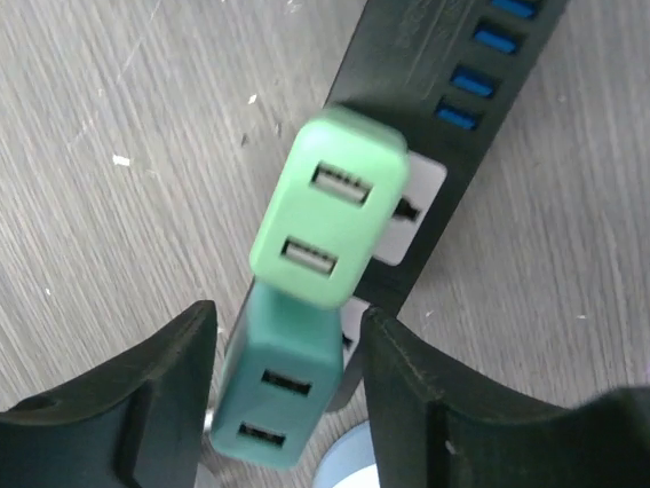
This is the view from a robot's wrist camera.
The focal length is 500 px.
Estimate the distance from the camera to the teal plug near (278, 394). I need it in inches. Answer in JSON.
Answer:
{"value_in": 4.8}
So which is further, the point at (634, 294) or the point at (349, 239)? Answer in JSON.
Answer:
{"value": "point at (634, 294)"}
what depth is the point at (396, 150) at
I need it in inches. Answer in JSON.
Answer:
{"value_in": 4.1}
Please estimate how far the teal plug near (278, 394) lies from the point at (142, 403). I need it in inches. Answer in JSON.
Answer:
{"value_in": 2.0}
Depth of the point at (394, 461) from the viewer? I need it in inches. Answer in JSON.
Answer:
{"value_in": 3.8}
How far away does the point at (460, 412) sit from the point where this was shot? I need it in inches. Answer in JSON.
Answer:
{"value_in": 2.6}
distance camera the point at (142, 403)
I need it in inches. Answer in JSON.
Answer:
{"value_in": 3.0}
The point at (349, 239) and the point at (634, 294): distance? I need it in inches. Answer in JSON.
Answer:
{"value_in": 5.2}
